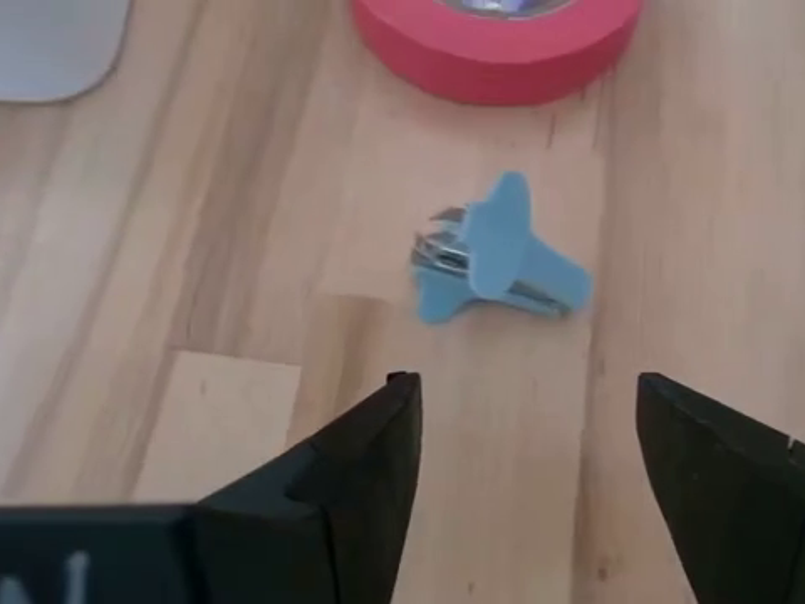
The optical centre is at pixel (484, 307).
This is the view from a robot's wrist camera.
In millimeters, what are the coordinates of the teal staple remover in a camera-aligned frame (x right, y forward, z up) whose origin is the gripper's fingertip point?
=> (-11, 33, 31)
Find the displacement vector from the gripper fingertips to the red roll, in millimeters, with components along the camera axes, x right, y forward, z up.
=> (-10, 70, 101)
